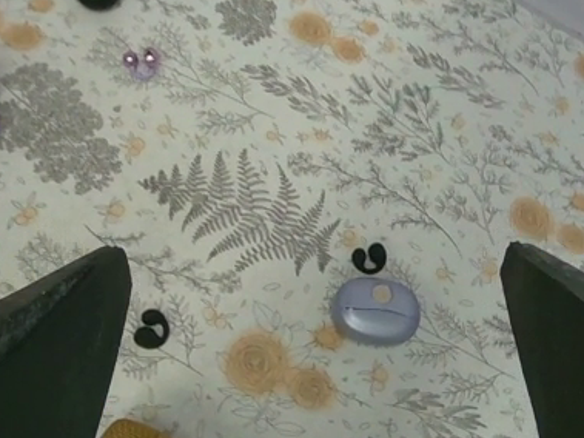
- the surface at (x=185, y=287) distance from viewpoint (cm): 49
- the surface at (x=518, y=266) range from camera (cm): 14
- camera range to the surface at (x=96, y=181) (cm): 51
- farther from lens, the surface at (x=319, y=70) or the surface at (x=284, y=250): surface at (x=319, y=70)
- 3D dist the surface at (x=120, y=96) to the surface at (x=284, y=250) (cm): 19
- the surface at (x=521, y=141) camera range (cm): 60
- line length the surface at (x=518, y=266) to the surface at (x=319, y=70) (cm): 48
